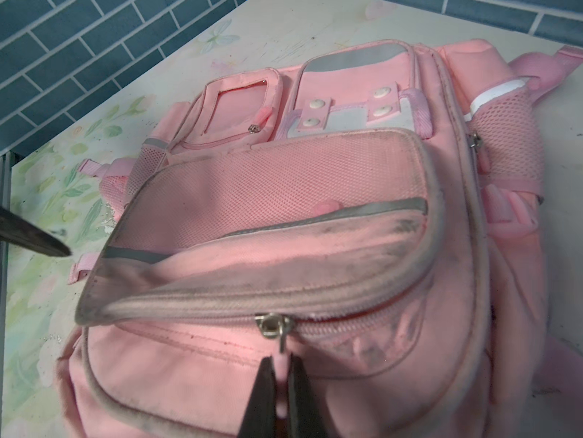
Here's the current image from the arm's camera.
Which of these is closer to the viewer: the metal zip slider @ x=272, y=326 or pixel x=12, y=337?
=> metal zip slider @ x=272, y=326
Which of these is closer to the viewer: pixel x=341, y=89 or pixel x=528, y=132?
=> pixel x=528, y=132
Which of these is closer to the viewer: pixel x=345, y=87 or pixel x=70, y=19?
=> pixel x=345, y=87
